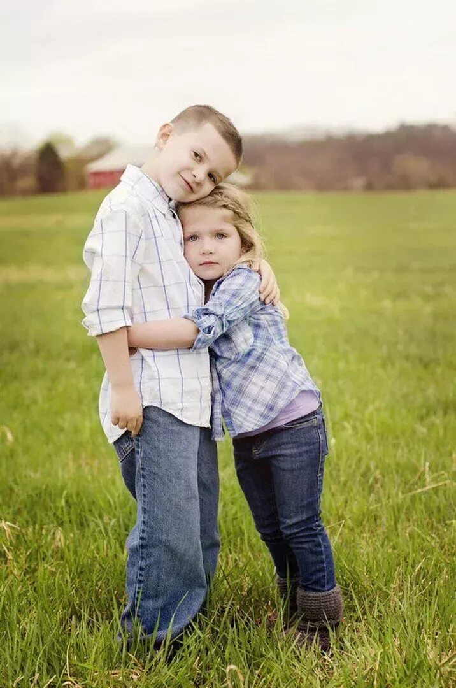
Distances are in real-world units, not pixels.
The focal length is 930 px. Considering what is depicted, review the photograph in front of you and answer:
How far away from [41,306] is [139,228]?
6738mm

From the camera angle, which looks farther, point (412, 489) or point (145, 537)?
point (412, 489)

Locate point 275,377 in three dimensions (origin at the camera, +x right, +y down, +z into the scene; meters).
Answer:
(0.14, 0.10, 2.67)

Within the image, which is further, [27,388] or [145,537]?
[27,388]

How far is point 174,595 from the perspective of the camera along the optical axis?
2615 millimetres

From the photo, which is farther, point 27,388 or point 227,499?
point 27,388

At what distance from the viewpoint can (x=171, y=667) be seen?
98.9 inches

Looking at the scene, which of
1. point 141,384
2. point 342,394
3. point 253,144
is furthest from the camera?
point 253,144

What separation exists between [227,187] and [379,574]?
134 centimetres

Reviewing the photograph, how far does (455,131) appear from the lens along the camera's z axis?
13.7 metres

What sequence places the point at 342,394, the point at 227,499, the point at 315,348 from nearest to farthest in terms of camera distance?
the point at 227,499
the point at 342,394
the point at 315,348

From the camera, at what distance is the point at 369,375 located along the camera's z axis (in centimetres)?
582

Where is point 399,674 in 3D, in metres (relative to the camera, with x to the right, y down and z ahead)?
(0.44, 0.86, 2.42)

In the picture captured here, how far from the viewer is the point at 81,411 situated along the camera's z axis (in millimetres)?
5348

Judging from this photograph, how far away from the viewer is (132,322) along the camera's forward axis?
8.29ft

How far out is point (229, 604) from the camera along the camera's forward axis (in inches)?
109

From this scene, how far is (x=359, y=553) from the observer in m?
3.17

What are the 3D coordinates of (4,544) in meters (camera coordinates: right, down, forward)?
(-0.81, 0.72, 3.37)

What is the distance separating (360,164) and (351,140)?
68 centimetres

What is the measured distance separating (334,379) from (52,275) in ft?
20.1

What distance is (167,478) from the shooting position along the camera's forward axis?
253cm

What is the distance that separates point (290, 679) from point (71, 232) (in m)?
12.1

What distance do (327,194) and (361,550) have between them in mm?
12984
